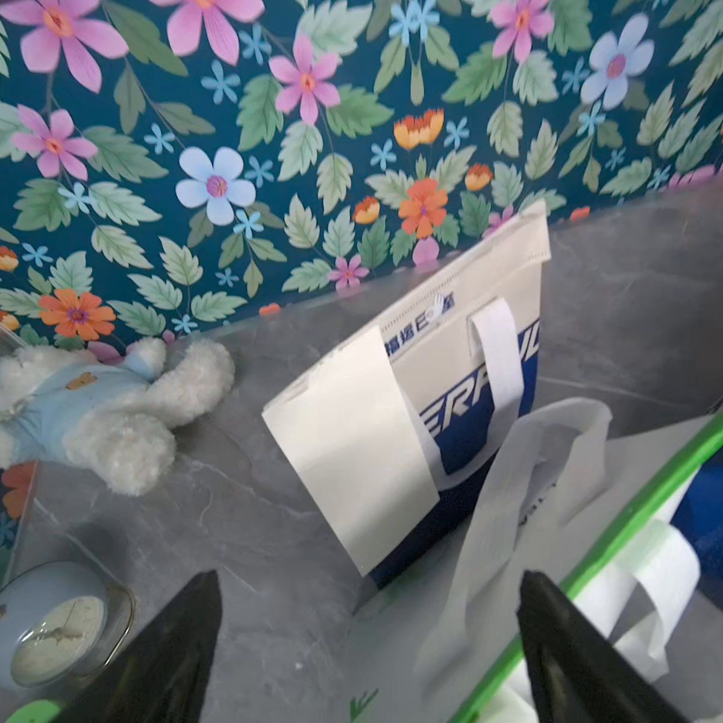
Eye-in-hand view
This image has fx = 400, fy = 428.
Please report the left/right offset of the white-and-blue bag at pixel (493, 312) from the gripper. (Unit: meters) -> Best guess: 0.07 m to the right.
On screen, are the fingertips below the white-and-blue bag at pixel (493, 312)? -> Yes.
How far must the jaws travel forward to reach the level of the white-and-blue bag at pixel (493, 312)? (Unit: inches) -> 7 in.
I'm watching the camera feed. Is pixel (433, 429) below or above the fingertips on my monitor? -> In the frame, pixel (433, 429) is above the fingertips.
